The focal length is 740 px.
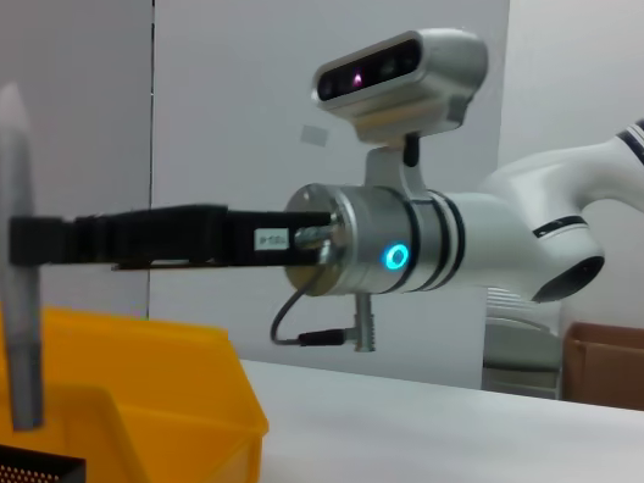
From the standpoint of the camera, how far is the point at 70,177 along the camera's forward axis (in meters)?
0.716

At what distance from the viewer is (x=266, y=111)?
2.787 ft

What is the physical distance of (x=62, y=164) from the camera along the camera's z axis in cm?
70.3

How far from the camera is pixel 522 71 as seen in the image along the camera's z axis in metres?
2.539

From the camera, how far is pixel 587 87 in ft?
8.225

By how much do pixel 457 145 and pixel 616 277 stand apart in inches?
77.42

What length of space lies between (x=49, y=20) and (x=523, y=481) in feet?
1.844

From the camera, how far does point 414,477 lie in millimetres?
563

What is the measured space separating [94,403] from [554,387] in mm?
2259

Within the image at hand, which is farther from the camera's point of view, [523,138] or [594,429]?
[523,138]

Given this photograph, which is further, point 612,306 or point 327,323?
point 612,306

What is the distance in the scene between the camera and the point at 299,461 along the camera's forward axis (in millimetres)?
579

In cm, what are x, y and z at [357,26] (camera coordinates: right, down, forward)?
(3.9, -23.7, 82.4)

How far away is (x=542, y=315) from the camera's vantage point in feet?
8.117

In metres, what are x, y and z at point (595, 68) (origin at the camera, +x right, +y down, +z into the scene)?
(0.895, -0.566, 2.492)

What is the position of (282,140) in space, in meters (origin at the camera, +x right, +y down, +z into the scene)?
(-0.045, -0.115, 0.849)

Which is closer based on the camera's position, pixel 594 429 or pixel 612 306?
pixel 594 429

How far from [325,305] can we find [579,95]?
1.946 metres

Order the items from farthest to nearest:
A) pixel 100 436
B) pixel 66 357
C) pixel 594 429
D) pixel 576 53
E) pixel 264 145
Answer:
1. pixel 576 53
2. pixel 264 145
3. pixel 594 429
4. pixel 66 357
5. pixel 100 436

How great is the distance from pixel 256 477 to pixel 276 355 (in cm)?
40.4

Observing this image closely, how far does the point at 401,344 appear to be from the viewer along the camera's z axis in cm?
84.5

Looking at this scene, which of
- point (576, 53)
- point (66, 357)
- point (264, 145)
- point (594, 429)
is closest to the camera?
point (66, 357)

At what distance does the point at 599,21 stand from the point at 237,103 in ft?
6.484
